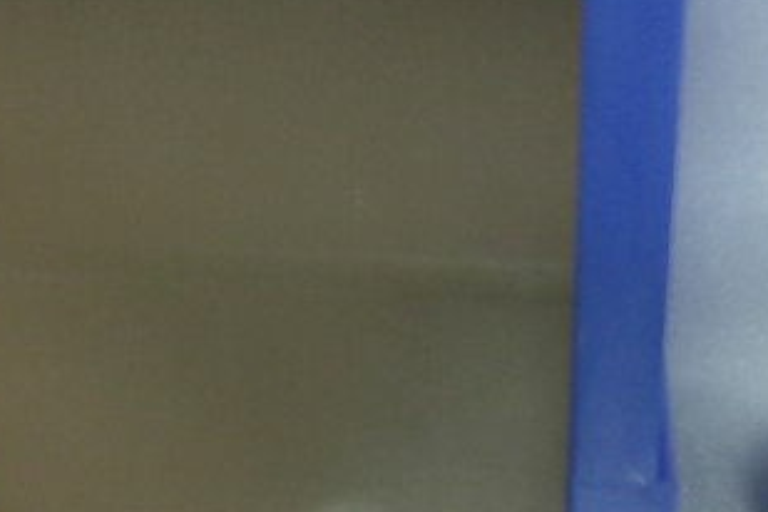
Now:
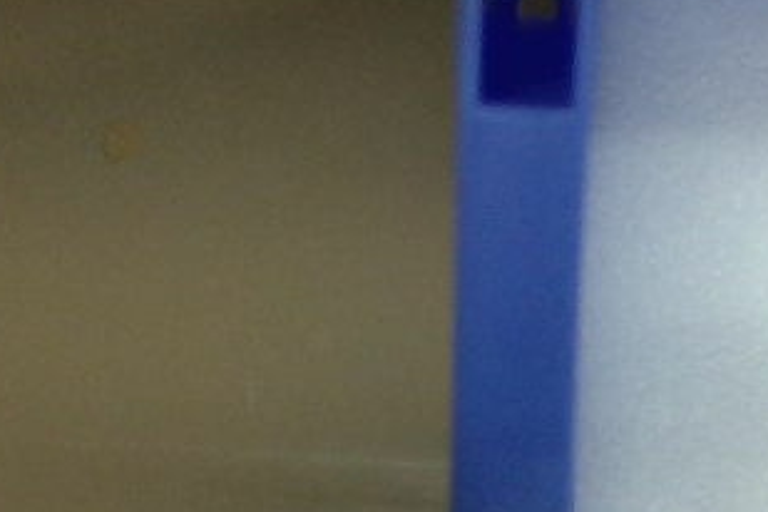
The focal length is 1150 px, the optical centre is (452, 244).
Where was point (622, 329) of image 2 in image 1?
[695, 129]
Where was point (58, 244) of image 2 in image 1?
[181, 68]
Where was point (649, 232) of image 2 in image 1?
[721, 40]
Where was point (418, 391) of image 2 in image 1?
[507, 196]
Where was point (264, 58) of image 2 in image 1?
out of view
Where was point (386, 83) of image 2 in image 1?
out of view
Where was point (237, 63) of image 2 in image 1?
out of view
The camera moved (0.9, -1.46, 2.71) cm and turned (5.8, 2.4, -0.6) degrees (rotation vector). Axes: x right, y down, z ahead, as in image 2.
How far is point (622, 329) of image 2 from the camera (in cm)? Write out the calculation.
In image 1: (695, 129)
Lens distortion: small
Without the rotation = (695, 129) rotated by (-5.8, -2.4, 0.6) degrees = (645, 249)
Parallax in y = 249 - 329 = -80 px
Pixels from centre = 249 - 244 = 5 px
Depth = (focal length * move down - pixels from centre * move ahead) / parallax = (1150 * (-1.46) - 5 * 2.71) / (-80) = (-1679 - 13.55) / (-80) = -1692.55 / (-80) = 21.2 cm
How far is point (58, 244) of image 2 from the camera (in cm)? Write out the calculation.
In image 1: (181, 68)
Lens distortion: small
Without the rotation = (181, 68) rotated by (-5.8, -2.4, 0.6) degrees = (134, 181)
Parallax in x = 134 - 58 = 76 px
Pixels from centre = 134 - 452 = -318 px
Depth = (focal length * move right - pixels from centre * move ahead) / parallax = (1150 * 0.9 - (-318) * 2.71) / 76 = (1035 - (-861.78)) / 76 = 1896.78 / 76 = 25.0 cm
